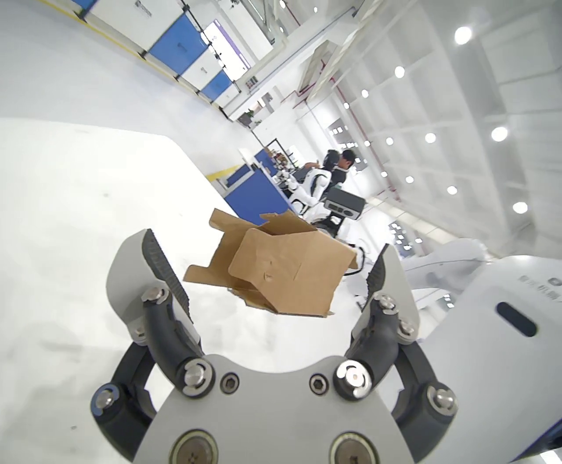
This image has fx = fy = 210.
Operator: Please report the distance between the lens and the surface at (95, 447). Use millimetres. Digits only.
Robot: 153
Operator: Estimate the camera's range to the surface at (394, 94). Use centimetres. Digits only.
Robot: 438.7
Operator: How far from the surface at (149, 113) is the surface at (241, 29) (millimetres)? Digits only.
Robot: 4824
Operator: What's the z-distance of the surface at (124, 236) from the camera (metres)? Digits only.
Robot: 0.312
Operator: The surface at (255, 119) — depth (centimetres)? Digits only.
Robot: 647.1
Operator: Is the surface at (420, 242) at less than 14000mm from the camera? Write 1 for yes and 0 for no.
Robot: 1
